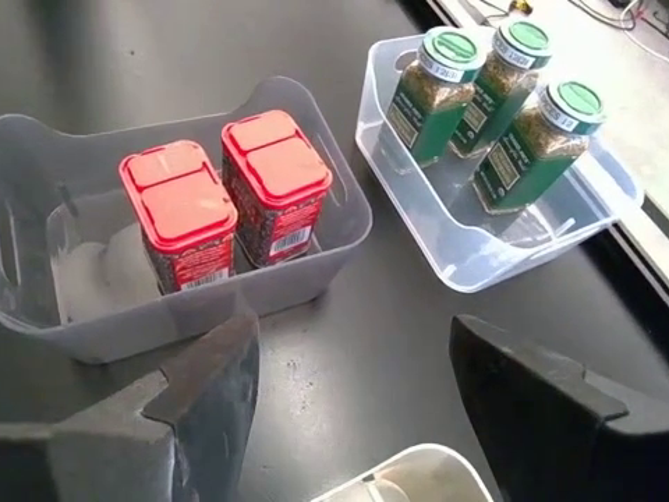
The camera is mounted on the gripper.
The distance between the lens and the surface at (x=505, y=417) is 3.3 in.
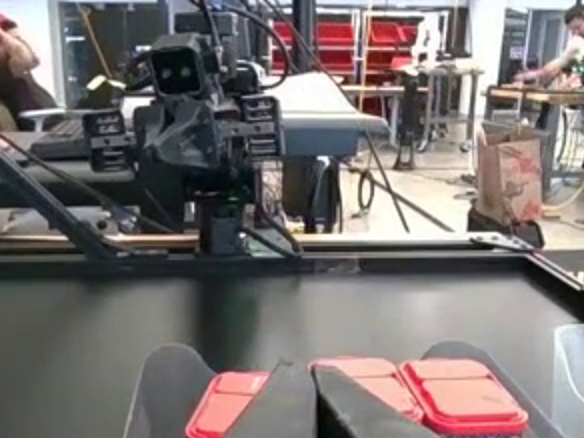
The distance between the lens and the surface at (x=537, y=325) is 25.8 in.
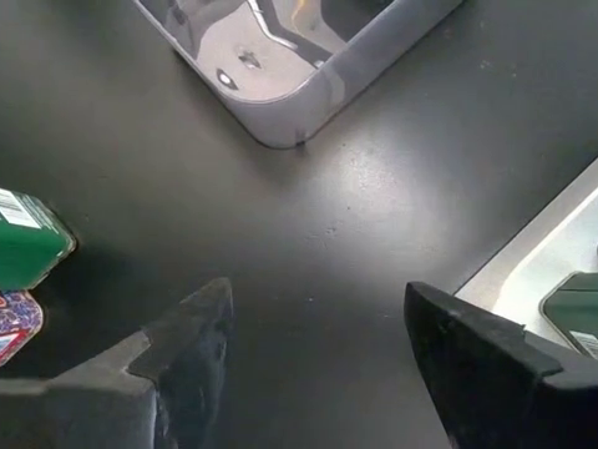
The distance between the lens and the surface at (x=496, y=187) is 9.4 in.
